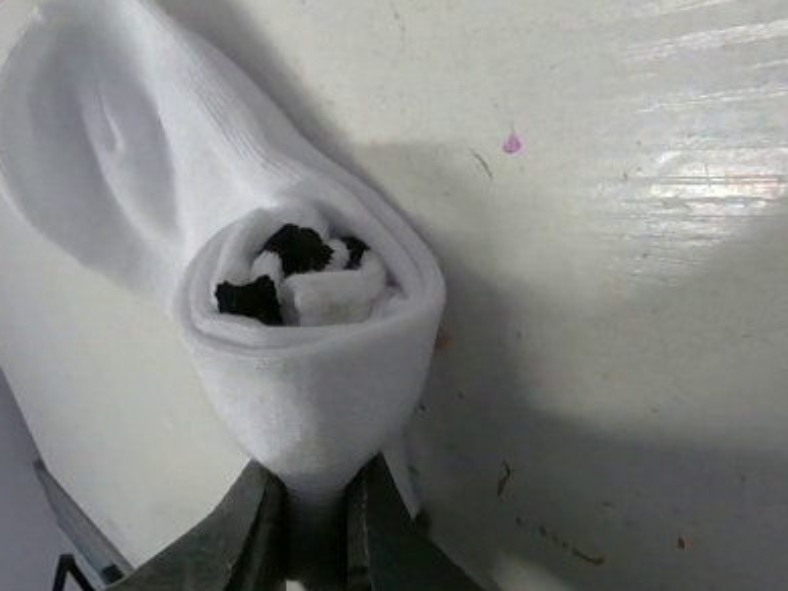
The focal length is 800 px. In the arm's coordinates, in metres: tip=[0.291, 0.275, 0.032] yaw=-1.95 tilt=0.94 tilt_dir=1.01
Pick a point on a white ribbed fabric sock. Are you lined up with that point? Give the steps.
White ribbed fabric sock: pixel (128, 139)
Spot straight below the gripper: (409, 419)
Offset right in the picture ≈ -0.074 m
Offset up in the picture ≈ 0.036 m
Picture right, in the arm's axes = (cos(yaw), sin(yaw)) = (cos(-1.95), sin(-1.95)) = (-0.370, -0.929)
Picture up, in the arm's axes = (-sin(yaw), cos(yaw)) = (0.929, -0.370)
Move = offset right × picture right + offset up × picture up = -0.074 × (-0.370, -0.929) + 0.036 × (0.929, -0.370) = (0.061, 0.055) m
Target = tip + move = (0.291, 0.275) + (0.061, 0.055) = (0.352, 0.330) m
Length of the move = √(0.061² + 0.055²) = 0.082 m
Lined up (within 0.02 m)? 0.082 ≥ 0.02, so no
